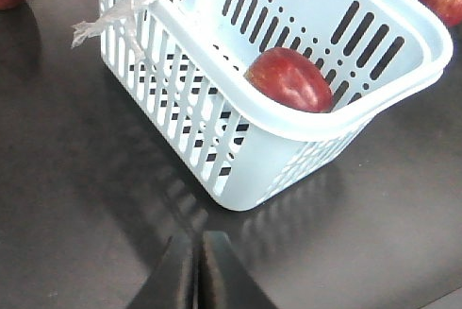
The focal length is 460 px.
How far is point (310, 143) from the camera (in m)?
0.300
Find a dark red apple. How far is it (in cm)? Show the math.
Pixel: (280, 73)
Endpoints: (257, 57), (331, 107)
Span in pixels = √((331 - 257)² + (107 - 57)²) = 89 px
Real span ≈ 7.9 cm
Distance from the camera = focal length × real span / span in pixels = 460 × 7.9 / 89 = 40.8 cm
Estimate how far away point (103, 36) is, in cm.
42.4
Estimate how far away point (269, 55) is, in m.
0.414
